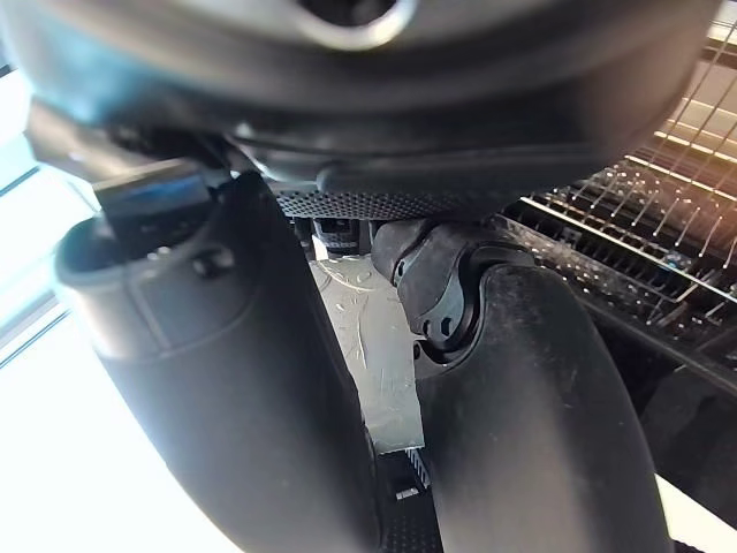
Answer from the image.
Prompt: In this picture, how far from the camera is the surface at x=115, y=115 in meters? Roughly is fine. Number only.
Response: 0.04

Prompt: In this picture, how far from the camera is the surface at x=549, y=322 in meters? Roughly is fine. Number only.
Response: 0.07

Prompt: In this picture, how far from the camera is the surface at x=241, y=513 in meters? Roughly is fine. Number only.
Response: 0.06

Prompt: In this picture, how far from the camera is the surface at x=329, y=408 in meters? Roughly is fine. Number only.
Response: 0.07

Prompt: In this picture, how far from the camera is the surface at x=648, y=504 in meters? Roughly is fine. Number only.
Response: 0.06

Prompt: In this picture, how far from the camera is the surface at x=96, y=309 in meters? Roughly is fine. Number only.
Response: 0.04

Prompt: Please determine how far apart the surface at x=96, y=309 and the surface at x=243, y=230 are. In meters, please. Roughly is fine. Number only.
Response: 0.02

